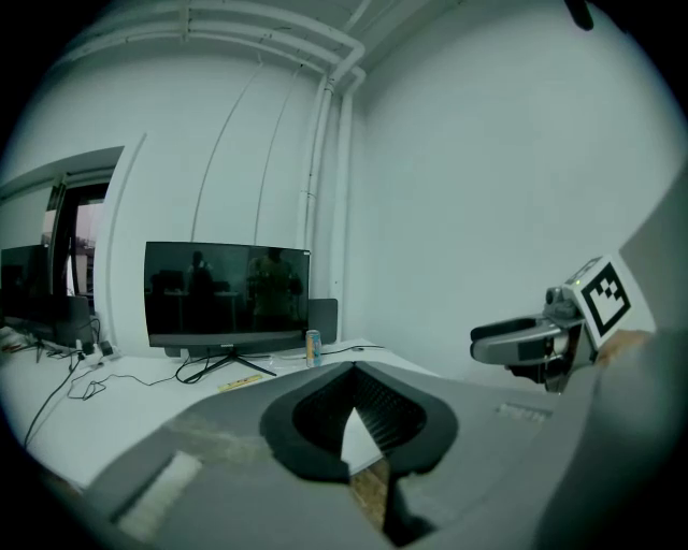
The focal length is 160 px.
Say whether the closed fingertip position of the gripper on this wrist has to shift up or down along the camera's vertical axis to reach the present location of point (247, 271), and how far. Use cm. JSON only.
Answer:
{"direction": "up", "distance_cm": 7.6}

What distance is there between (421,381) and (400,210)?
895 millimetres

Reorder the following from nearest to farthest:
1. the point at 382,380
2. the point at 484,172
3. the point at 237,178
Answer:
the point at 382,380, the point at 484,172, the point at 237,178

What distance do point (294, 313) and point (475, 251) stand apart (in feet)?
2.412

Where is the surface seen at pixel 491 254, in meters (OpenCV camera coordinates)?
(0.524, -0.086, 0.472)

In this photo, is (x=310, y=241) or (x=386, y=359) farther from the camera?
(x=310, y=241)

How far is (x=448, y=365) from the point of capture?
57.4cm

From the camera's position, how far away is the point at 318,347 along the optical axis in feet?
1.910

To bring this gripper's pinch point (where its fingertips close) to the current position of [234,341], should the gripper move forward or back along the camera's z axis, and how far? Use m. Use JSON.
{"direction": "forward", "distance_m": 0.377}

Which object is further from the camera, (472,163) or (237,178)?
(237,178)

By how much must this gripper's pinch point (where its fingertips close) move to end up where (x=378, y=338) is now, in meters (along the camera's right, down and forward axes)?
(0.180, 0.311, 0.810)

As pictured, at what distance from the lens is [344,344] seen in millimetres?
824

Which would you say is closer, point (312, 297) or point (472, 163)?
point (472, 163)

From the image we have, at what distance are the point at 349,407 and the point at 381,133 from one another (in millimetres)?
1414

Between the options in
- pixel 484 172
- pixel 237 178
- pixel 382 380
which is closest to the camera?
pixel 382 380

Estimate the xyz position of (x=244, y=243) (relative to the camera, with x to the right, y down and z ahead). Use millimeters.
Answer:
(-488, -164, 689)

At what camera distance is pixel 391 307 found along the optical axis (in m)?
0.854

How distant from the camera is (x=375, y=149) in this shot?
3.187 feet

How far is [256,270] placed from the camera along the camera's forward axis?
20.59 inches

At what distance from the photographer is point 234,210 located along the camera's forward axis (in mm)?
654

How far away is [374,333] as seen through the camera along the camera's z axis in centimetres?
94.8

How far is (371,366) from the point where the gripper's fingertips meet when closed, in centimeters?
1.6

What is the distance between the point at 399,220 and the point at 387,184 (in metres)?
0.271

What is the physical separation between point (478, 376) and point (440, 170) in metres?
0.905

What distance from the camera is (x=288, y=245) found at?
2.632 feet

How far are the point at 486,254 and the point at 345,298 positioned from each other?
0.744 metres

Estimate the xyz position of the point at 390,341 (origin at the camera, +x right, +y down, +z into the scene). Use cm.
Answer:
(24.0, 35.1, 84.6)
